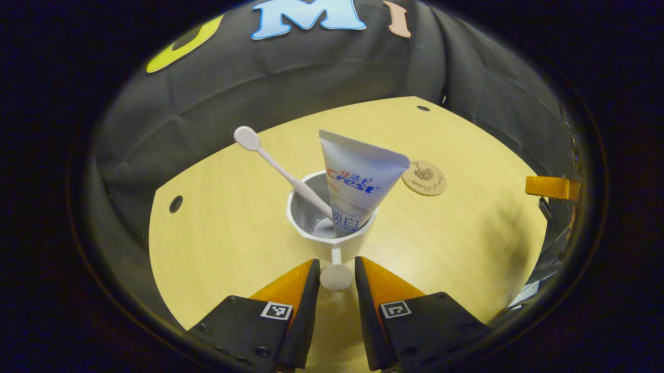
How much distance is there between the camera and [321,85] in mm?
473

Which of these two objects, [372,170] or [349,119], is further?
[349,119]

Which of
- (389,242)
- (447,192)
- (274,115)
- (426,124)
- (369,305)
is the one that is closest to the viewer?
(369,305)

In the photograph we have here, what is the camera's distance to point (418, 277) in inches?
6.98

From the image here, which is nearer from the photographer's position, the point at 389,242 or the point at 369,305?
the point at 369,305

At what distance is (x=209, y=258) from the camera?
0.21 metres

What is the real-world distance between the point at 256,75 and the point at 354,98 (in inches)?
15.08

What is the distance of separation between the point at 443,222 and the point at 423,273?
106mm

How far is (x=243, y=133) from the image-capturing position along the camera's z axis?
95mm

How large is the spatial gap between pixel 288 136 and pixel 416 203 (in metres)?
0.38

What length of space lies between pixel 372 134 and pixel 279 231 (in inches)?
13.66

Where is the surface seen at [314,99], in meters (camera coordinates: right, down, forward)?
(-0.065, -0.358, 0.502)

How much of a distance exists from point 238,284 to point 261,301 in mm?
187

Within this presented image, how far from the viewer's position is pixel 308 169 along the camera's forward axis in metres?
0.34

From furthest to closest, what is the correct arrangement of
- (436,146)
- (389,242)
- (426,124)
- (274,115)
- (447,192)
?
1. (274,115)
2. (426,124)
3. (436,146)
4. (447,192)
5. (389,242)

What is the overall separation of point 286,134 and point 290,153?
0.11m

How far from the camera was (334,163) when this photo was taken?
3.68 inches

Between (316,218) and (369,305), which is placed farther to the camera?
(316,218)

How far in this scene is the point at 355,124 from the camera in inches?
17.59

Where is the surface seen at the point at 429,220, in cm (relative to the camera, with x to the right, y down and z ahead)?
(16.2, 6.1, 23.5)

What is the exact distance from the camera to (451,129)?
16.39 inches

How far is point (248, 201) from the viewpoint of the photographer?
29.1 centimetres

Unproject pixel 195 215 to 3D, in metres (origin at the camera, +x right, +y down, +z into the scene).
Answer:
(-0.312, 0.069, 0.273)
